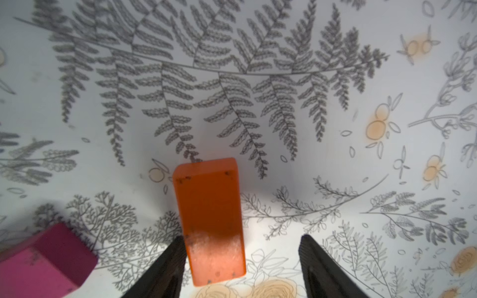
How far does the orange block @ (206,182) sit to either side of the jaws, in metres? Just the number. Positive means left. 0.015
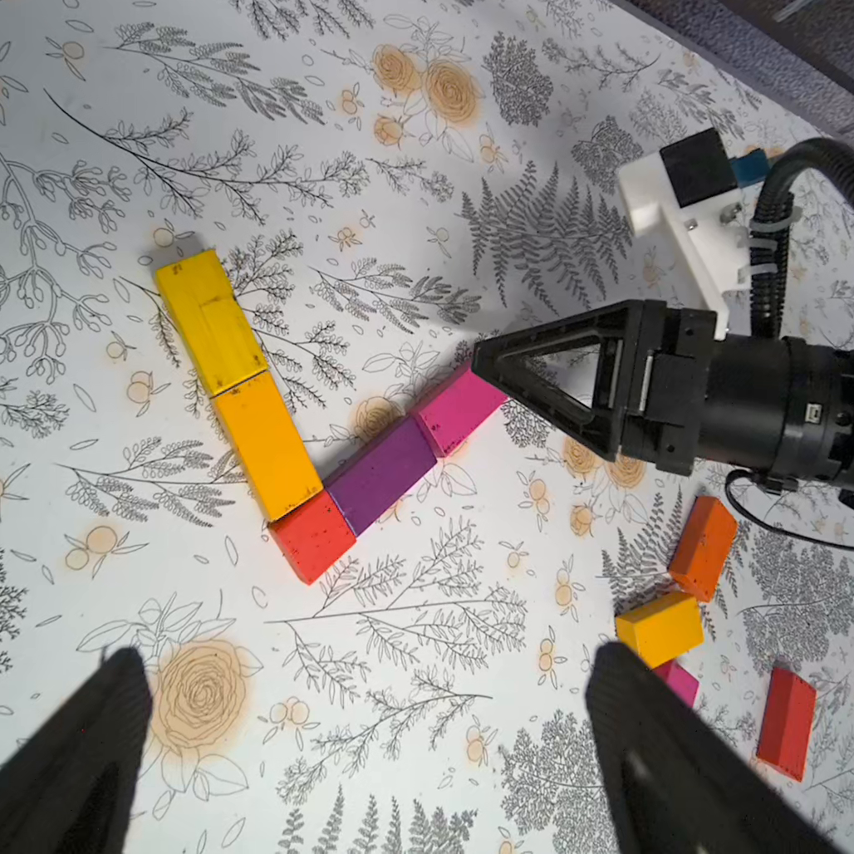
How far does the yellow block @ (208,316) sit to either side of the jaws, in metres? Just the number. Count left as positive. 0.071
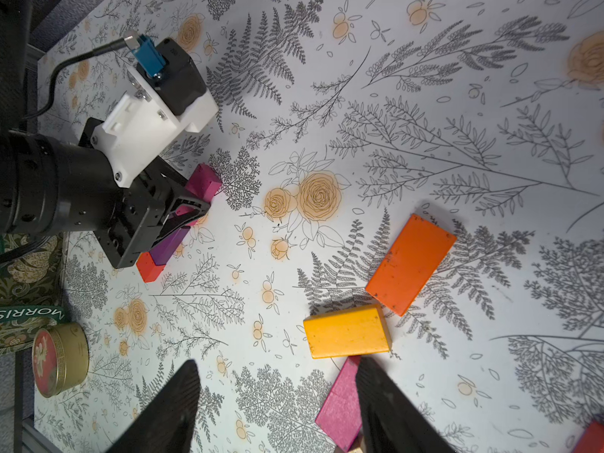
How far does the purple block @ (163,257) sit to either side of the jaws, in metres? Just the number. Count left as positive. 0.135
